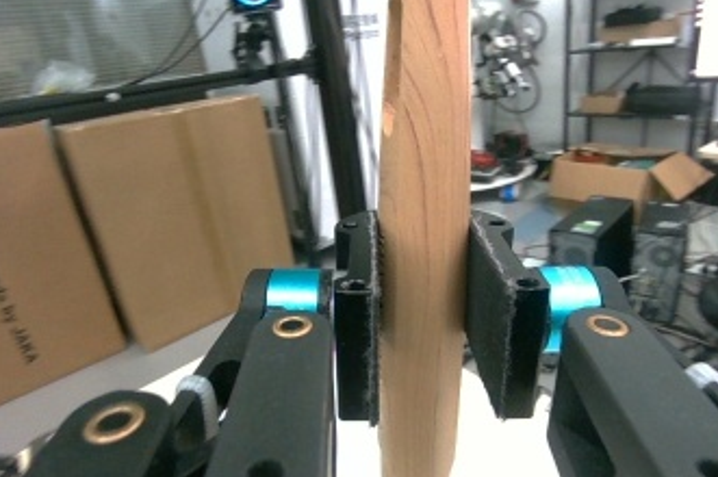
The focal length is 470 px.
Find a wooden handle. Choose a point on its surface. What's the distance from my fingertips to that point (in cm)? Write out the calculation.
Where the fingertips would meet: at (408, 261), depth ≈ 11.2 cm
Wooden handle: at (426, 85), depth ≈ 9.2 cm
Ahead = object depth - fingertip depth = 9.2 - 11.2 = -2.0 cm
Right of the fingertips ≈ 0.2 cm
Down from the fingertips ≈ -3.5 cm
Straight-line distance = √(ahead² + right² + down²) = √((-2.0)² + 0.2² + (-3.5)²) = 4.0 cm
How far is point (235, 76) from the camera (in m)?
1.253
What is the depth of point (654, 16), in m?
2.825
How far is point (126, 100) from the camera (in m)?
1.088
